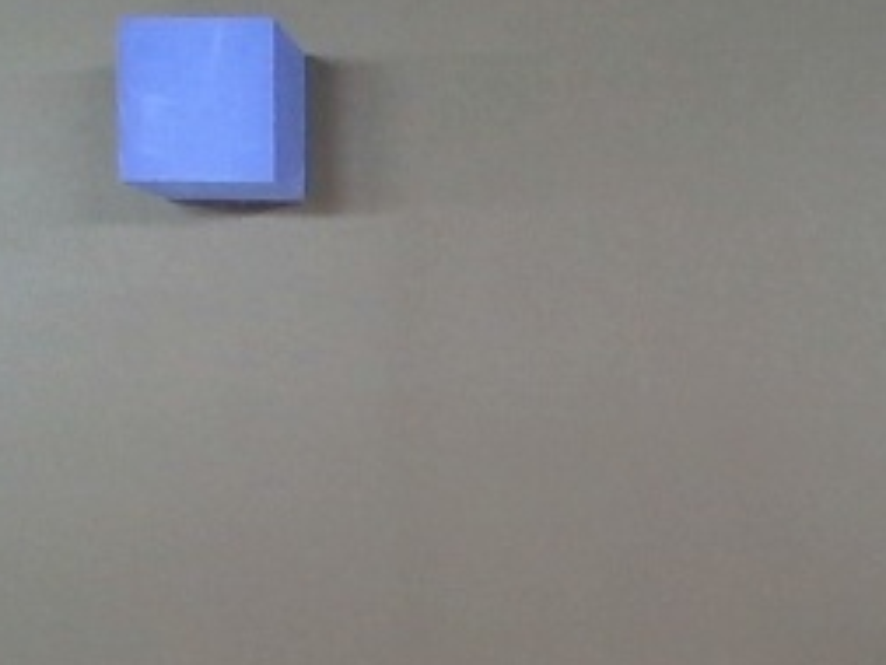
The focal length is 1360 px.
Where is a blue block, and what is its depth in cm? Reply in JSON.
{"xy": [211, 89], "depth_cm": 49.7}
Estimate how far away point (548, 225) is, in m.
0.554
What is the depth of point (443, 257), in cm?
55.8
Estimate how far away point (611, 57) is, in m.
0.544
